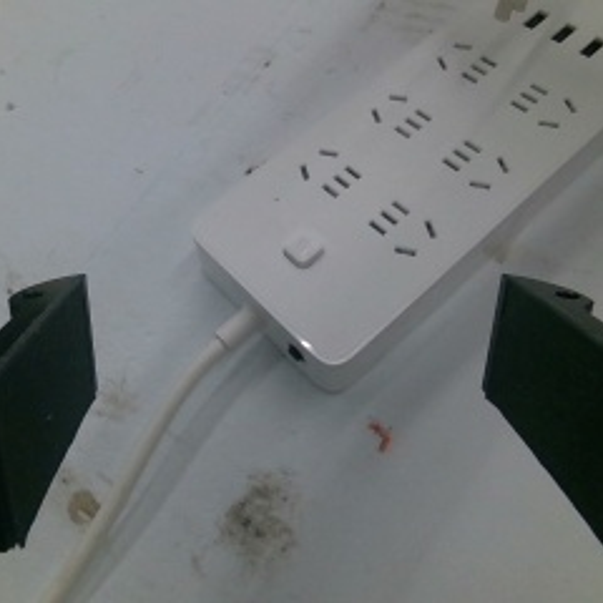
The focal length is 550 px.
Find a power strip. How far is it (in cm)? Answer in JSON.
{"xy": [438, 177], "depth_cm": 21.5}
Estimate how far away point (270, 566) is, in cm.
18.7
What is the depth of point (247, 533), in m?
0.193
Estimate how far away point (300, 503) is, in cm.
19.5
